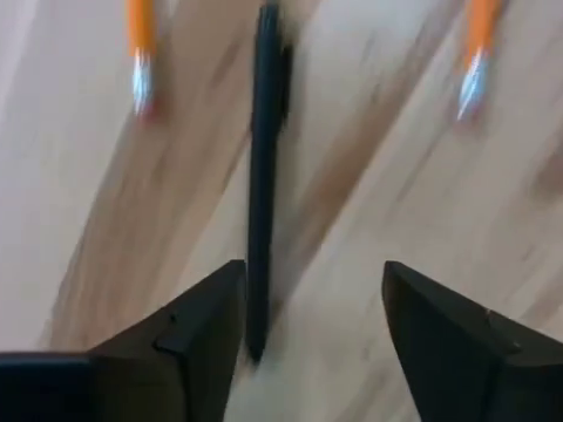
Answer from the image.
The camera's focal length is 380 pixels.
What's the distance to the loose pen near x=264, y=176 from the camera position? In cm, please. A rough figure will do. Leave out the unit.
14
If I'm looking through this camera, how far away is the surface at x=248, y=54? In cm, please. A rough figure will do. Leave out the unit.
13
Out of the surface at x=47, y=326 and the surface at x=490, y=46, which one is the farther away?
surface at x=47, y=326
